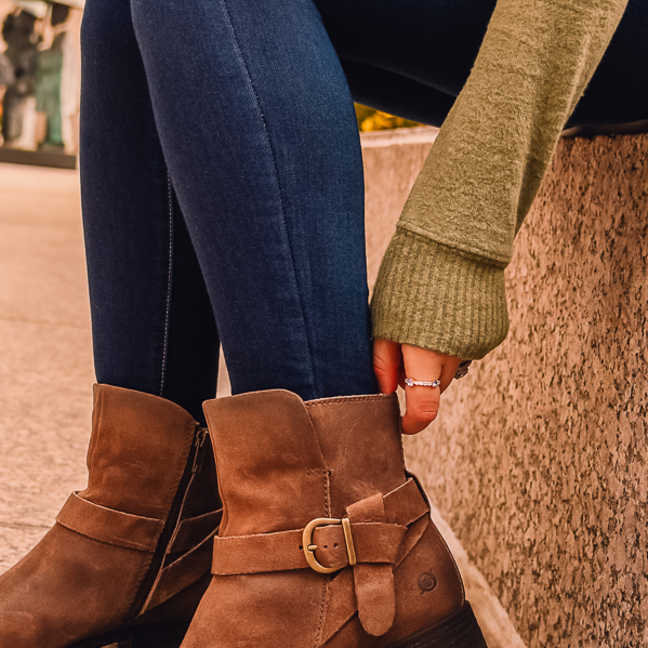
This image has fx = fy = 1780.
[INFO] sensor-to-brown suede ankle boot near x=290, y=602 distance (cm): 105.3
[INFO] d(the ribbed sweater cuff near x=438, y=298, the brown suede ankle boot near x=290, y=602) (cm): 20.1
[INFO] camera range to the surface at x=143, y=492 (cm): 109.3
